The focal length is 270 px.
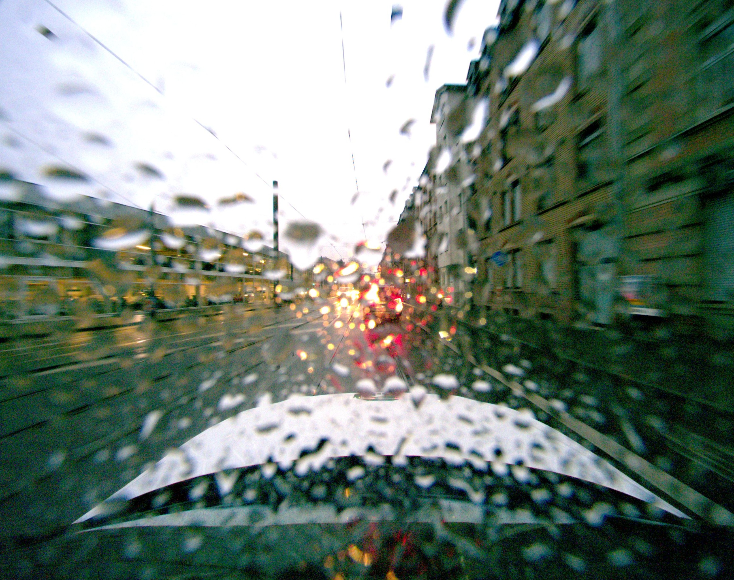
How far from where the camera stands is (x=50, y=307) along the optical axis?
1475 centimetres

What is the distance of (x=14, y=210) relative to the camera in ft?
47.6

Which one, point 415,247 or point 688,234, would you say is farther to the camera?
point 415,247

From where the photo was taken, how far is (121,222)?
702 inches

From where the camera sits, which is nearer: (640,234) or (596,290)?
(640,234)

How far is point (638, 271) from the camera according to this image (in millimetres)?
7429

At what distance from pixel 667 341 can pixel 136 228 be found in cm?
2779

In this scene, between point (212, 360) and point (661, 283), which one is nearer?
point (212, 360)

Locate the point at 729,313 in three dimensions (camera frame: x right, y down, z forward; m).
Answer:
(7.34, 0.51, 5.65)

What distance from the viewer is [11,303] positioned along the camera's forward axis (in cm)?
1413

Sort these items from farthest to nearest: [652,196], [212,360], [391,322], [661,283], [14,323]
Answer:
[14,323] > [391,322] > [652,196] > [661,283] > [212,360]

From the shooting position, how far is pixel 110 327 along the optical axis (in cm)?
1348

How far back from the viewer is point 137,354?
262 inches

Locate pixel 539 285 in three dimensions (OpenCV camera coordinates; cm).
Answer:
(717, -11, 1174)

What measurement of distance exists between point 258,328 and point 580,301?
1204cm

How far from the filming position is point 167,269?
67.6 feet

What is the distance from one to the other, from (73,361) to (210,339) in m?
2.97

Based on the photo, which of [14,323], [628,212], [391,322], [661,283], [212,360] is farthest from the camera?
[14,323]

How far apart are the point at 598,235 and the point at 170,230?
25874mm

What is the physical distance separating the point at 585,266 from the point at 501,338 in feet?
12.5

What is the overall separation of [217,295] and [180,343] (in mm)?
19266

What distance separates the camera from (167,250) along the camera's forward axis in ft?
93.2

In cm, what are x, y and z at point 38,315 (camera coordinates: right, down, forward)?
(-1770, 139, 1456)
